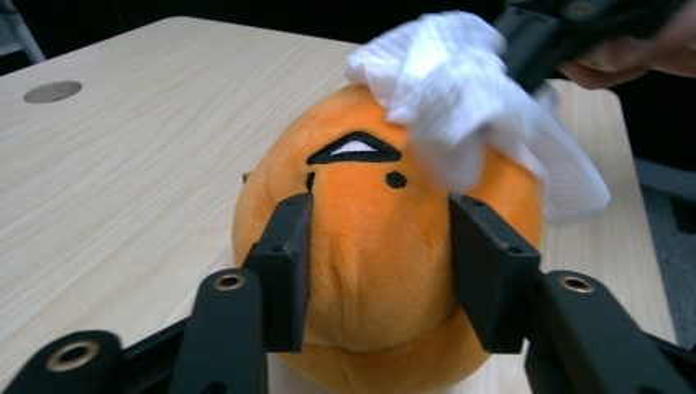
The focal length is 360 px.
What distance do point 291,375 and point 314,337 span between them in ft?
0.258

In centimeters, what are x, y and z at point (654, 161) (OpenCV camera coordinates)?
(96.9, -10.9, 110.9)

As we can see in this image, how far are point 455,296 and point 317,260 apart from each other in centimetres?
3.6

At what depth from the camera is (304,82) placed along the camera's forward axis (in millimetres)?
365

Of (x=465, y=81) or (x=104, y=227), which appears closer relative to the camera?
(x=465, y=81)

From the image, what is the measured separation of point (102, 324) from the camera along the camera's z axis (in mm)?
170

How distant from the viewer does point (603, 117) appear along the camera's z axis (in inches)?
12.62

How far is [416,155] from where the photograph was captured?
0.096m

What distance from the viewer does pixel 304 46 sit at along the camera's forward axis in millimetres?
440

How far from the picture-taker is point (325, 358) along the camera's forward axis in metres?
0.090

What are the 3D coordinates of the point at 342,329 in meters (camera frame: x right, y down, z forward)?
(-0.001, 0.031, 0.083)

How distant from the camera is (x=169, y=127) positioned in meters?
0.301

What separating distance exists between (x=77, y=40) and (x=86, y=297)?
1748 millimetres

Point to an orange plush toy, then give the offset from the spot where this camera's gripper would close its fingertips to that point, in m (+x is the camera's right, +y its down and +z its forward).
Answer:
(373,247), offset (-0.004, 0.005, -0.027)

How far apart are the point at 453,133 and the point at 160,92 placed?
0.344m

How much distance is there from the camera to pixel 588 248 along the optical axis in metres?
0.207

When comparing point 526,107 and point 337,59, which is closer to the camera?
point 526,107

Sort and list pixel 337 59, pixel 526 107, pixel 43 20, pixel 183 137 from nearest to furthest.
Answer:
pixel 526 107 → pixel 183 137 → pixel 337 59 → pixel 43 20
